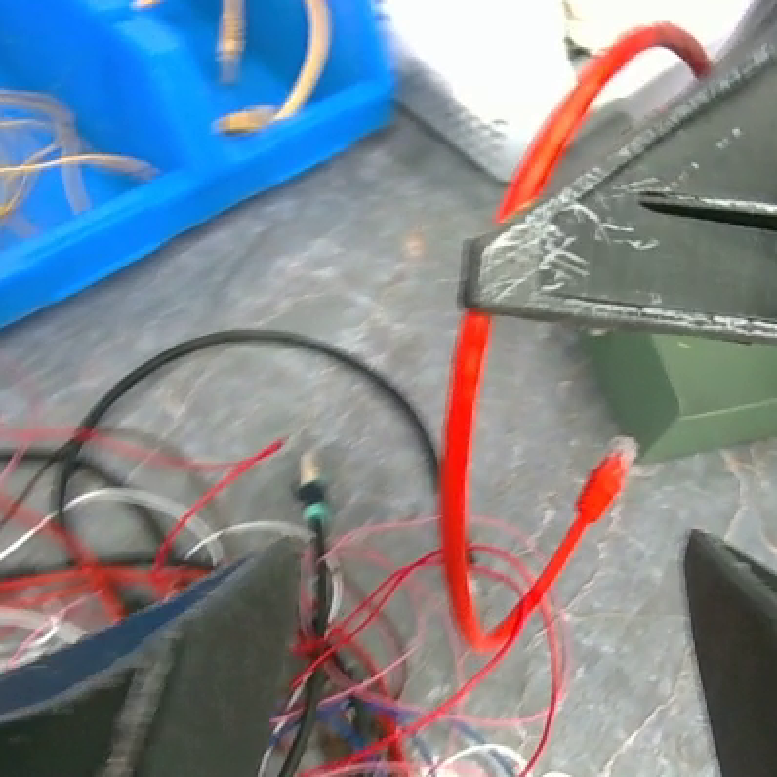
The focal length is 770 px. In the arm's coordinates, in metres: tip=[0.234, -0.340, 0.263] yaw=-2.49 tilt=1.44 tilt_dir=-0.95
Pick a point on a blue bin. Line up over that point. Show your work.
Blue bin: at (133, 75)
Going straight down, the gripper lands at: (368, 772)
Gap right in the image ≈ -0.163 m
Gap up in the image ≈ 0.326 m
Image right, in the arm's axes = (cos(yaw), sin(yaw)) = (cos(-2.49), sin(-2.49)) = (-0.795, -0.606)
Image up, in the arm's axes = (-sin(yaw), cos(yaw)) = (0.606, -0.795)
Move = gap right · image right + gap up · image up = -0.163 · (-0.795, -0.606) + 0.326 · (0.606, -0.795) = (0.327, -0.160) m
New position = tip + move = (0.234, -0.340) + (0.327, -0.160) = (0.561, -0.500) m
Length of the move = √(0.327² + (-0.160)²) = 0.364 m
Lined up before the move (within 0.02 m)? 0.364 ≥ 0.02, so no
